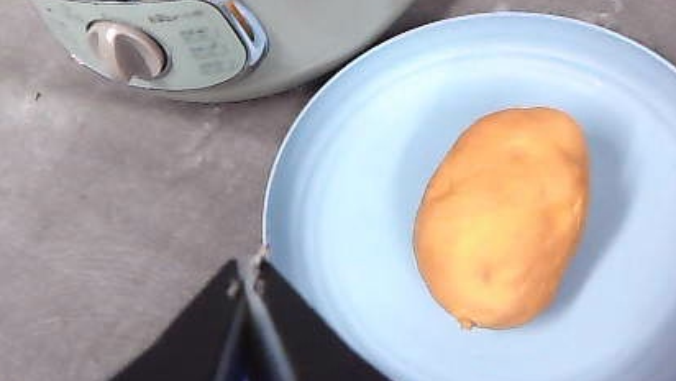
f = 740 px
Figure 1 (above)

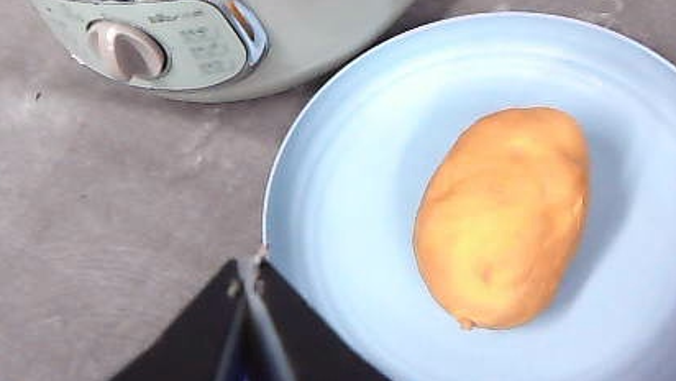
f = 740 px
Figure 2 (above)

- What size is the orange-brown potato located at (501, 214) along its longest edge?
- Around 9.4 cm long.
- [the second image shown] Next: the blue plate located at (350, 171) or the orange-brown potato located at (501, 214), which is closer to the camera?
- The orange-brown potato.
